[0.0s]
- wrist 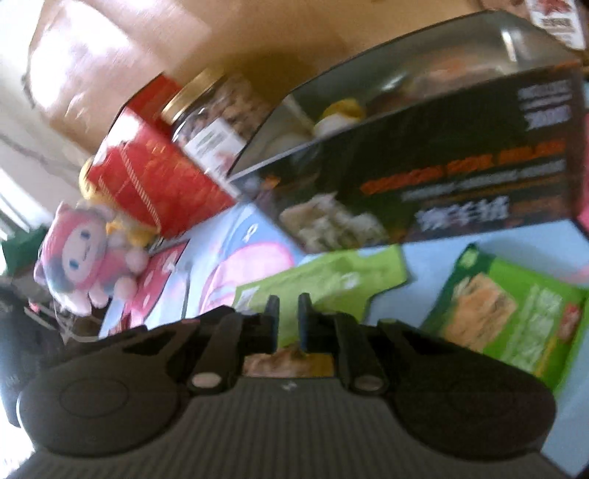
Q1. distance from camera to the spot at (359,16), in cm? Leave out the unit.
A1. 23.9

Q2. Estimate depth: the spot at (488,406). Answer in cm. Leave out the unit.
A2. 3.8

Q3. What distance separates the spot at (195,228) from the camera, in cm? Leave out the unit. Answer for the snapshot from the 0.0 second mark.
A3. 40.2

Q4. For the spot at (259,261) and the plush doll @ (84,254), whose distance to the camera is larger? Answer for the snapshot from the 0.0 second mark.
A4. plush doll @ (84,254)

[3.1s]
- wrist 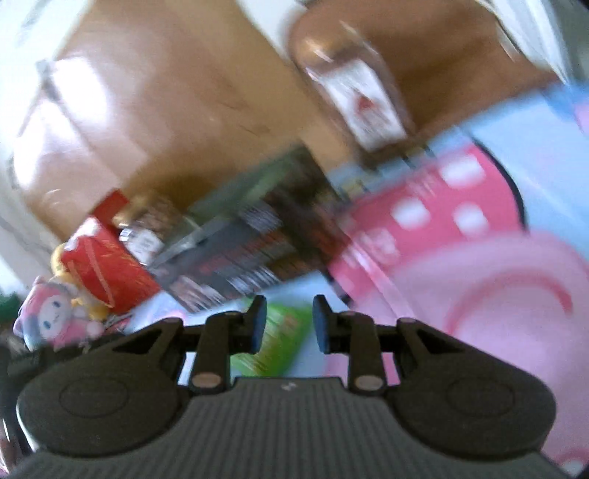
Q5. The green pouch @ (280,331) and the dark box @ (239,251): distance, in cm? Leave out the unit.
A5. 8.3

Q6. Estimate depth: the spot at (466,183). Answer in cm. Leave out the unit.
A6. 18.5

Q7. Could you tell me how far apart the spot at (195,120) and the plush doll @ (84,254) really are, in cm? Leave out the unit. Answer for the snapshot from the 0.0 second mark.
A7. 30.3

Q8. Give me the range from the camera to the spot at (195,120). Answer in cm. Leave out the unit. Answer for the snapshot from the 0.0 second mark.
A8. 26.1

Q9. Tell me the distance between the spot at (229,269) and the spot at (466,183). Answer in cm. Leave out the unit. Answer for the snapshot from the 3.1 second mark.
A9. 21.9

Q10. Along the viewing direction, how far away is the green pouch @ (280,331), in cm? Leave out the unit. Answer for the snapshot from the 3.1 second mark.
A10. 17.4

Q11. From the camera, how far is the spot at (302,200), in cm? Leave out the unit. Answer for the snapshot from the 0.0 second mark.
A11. 15.8

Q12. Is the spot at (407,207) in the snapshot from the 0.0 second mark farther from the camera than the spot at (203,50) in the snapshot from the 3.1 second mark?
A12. No.

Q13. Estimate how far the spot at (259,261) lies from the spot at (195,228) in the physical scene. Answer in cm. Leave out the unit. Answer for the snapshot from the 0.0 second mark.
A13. 20.3

